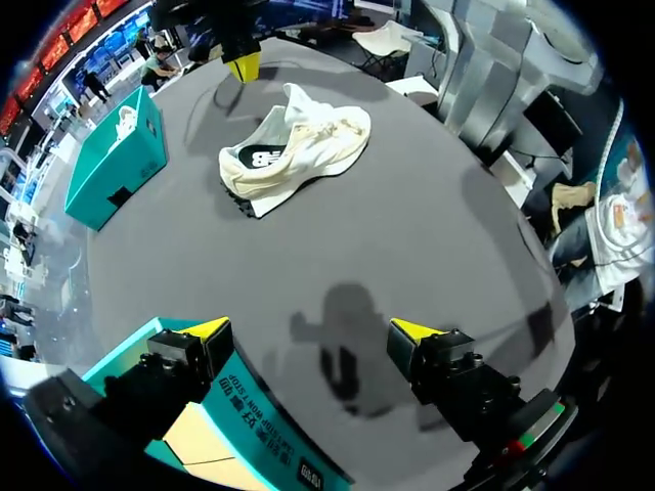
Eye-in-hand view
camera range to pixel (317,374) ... 26.3 cm.
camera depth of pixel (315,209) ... 34.4 cm.
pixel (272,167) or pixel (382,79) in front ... Pixel (272,167).
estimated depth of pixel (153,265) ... 32.3 cm.
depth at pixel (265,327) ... 28.7 cm.
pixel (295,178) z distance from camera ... 32.6 cm.
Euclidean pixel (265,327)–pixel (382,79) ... 230.2 cm.
